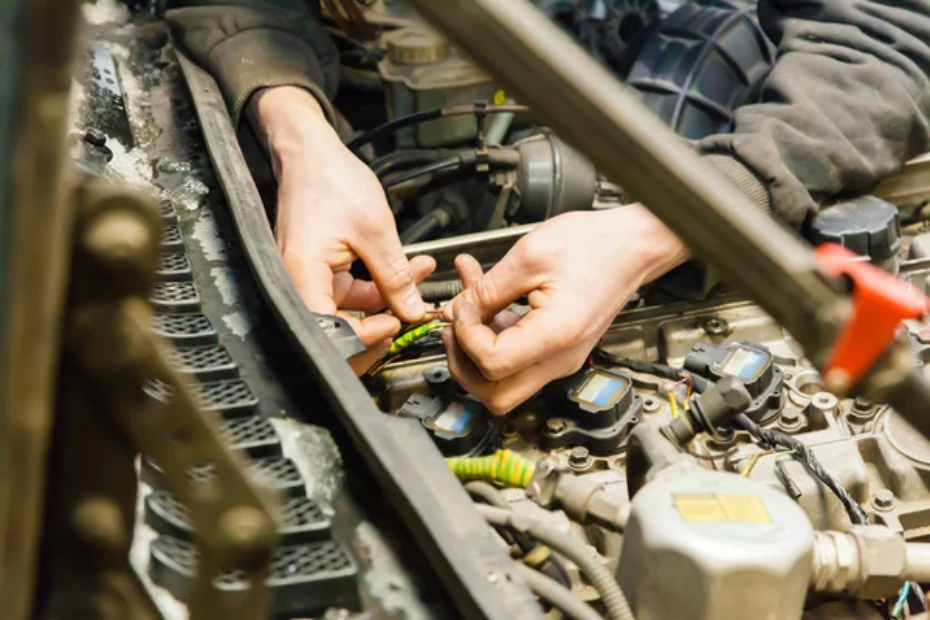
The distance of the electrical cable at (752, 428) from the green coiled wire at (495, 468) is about ten inches.
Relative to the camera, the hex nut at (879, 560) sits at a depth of thirty-eight inches.
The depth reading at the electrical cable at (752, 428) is forty-five inches.
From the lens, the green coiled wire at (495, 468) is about thirty-eight inches away.
